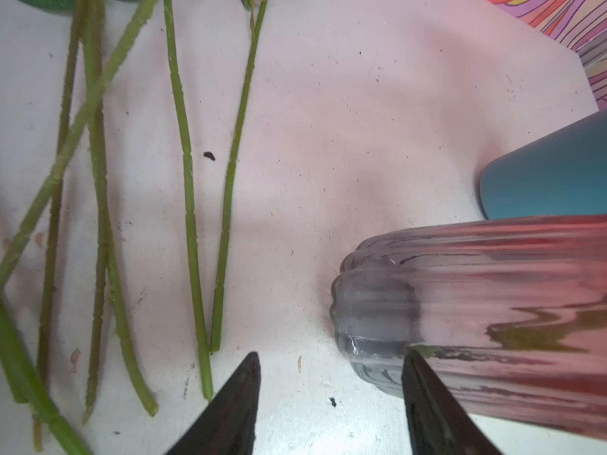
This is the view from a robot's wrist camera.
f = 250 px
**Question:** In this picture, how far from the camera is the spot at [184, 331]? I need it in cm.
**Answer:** 16.0 centimetres.

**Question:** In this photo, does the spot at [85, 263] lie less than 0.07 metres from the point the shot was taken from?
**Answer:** No.

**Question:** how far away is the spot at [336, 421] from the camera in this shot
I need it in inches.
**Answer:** 6.8 inches.

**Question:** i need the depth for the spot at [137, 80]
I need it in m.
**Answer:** 0.187 metres.

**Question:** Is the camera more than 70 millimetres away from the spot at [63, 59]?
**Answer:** Yes.

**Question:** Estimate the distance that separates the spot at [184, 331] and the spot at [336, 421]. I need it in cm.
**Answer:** 11.4 centimetres.

